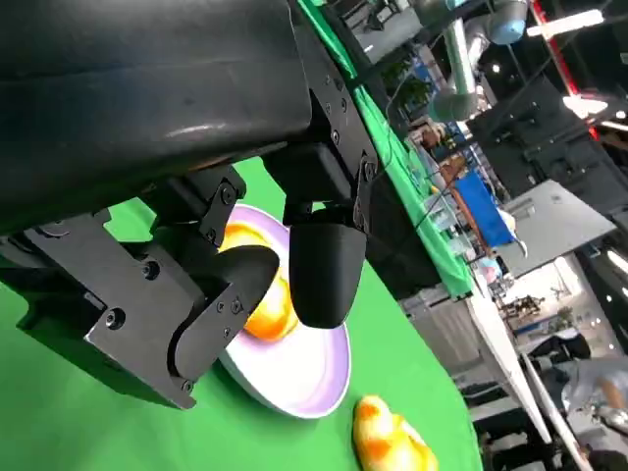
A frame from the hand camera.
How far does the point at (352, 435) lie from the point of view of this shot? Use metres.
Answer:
0.37 metres
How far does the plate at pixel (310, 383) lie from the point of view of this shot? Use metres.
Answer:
0.34 metres
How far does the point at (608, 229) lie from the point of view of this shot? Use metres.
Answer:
1.31 metres
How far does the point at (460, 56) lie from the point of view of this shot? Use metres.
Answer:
1.48 metres
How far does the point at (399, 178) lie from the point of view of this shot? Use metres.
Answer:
1.05 metres
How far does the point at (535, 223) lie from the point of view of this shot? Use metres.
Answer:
1.58 metres
